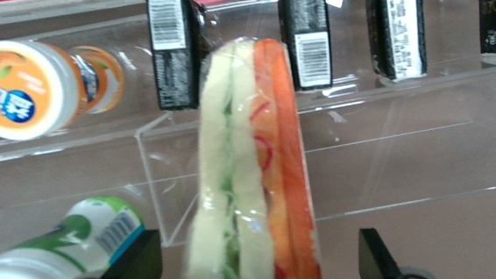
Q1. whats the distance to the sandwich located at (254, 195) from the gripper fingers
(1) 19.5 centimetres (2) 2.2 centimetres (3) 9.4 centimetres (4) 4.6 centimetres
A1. 2

